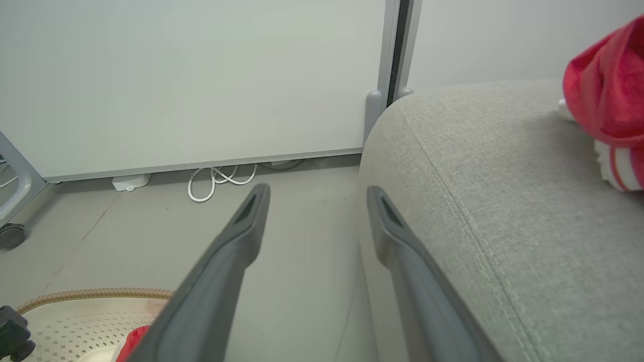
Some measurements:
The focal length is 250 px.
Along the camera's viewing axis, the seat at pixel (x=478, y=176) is 187 mm out.
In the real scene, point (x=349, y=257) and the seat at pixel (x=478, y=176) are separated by 391 mm, point to point.
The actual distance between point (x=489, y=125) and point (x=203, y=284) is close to 261 mm.
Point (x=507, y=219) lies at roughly 154 mm from the camera.
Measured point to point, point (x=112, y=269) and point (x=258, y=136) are 449 mm apart.
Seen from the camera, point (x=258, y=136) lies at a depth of 650 mm.
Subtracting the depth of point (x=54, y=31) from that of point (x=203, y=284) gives -388 mm.
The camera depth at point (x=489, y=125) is 226 mm.
